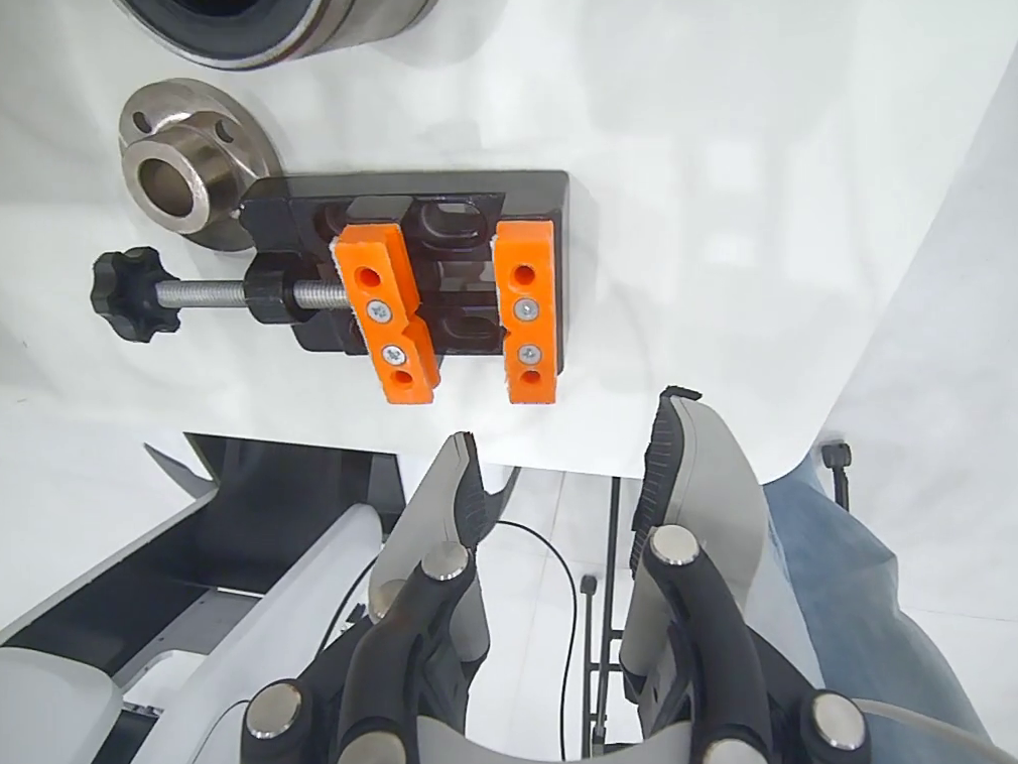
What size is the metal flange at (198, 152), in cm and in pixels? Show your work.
Actual size ~ 4.9 cm
Opposite edges: (165, 228), (225, 92)
Size in the image = sqrt((225 - 165)**2 + (228 - 92)**2) = 149 px
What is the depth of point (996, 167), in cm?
62.6
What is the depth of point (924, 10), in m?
0.12
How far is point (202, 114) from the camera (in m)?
0.15
